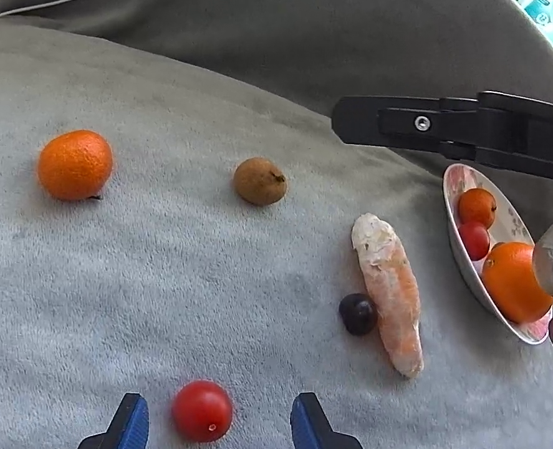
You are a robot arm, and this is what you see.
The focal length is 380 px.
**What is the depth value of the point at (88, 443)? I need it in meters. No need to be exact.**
0.08

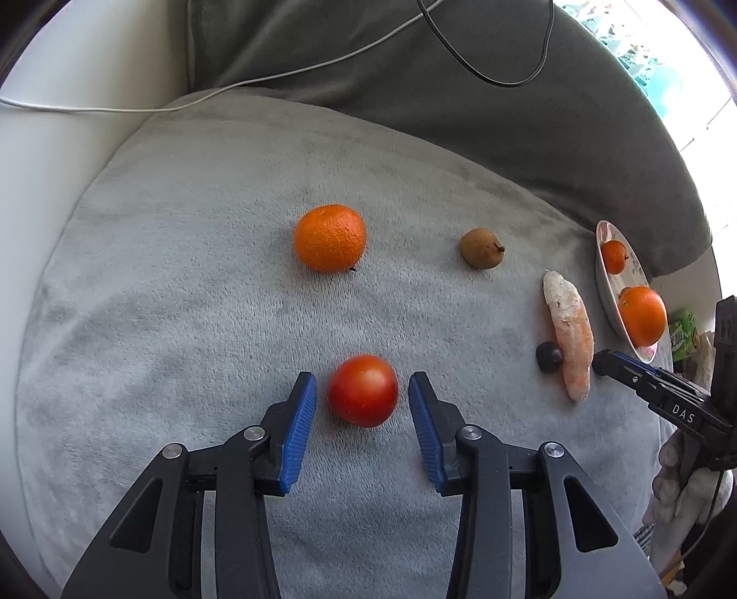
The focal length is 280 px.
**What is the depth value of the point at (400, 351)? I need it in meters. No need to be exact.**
0.15

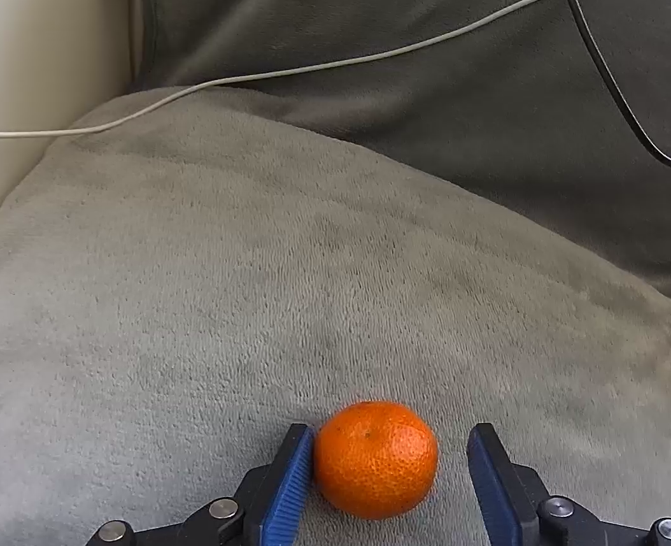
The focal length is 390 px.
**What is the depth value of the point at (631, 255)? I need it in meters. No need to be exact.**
0.23

